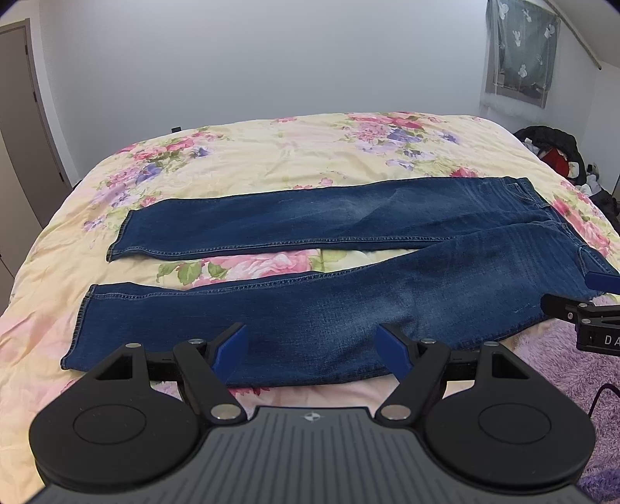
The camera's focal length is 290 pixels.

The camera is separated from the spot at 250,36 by 155.9 cm.
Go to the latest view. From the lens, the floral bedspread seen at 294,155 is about 75.7 cm away.
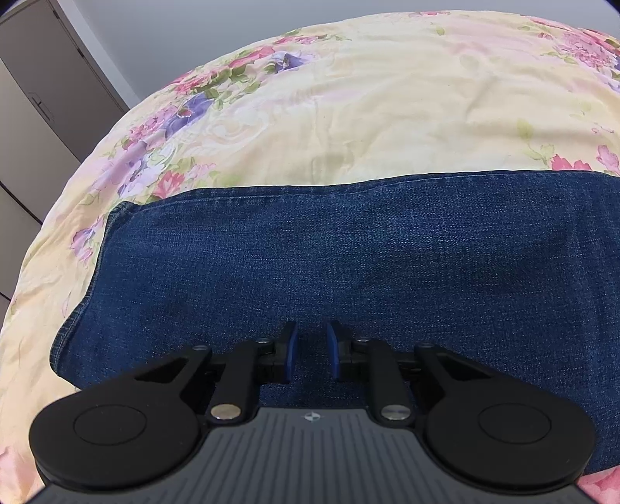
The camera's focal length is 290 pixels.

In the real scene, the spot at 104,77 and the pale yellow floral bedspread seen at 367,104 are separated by 268.0 cm, point to point.
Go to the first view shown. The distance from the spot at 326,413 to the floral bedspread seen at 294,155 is 76.8 cm.
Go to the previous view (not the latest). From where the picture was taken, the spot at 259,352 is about 34.1 cm away.
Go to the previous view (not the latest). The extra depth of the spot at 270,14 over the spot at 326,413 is 139.1 cm.
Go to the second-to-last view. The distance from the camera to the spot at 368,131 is 85.8 cm.
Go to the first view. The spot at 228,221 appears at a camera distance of 54.6 cm.
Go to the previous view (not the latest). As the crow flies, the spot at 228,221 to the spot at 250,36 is 183.1 cm.
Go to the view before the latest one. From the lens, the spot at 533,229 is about 44.4 cm away.
